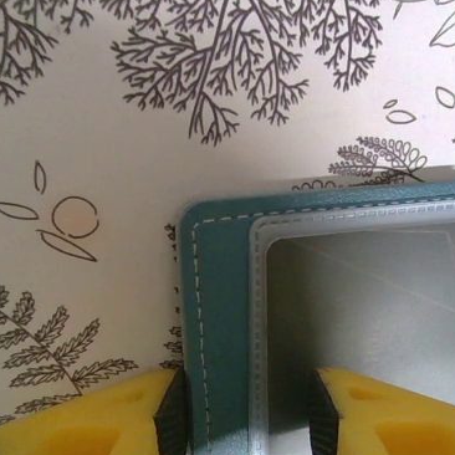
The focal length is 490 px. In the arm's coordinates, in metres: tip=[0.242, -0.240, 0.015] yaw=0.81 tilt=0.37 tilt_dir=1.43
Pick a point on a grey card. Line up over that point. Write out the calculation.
Grey card: at (383, 301)
Spot straight below the gripper: (244, 384)
Offset right in the picture ≈ 0.029 m
Offset up in the picture ≈ 0.014 m
Picture right, in the arm's axes = (cos(yaw), sin(yaw)) = (cos(0.81), sin(0.81)) = (0.689, 0.724)
Picture up, in the arm's axes = (-sin(yaw), cos(yaw)) = (-0.724, 0.689)
Move = offset right · picture right + offset up · picture up = 0.029 · (0.689, 0.724) + 0.014 · (-0.724, 0.689) = (0.010, 0.031) m
Goal = tip + move = (0.242, -0.240) + (0.010, 0.031) = (0.252, -0.209) m
Distance to move = √(0.010² + 0.031²) = 0.033 m
Already lined up (within 0.02 m)? 0.033 ≥ 0.02, so no
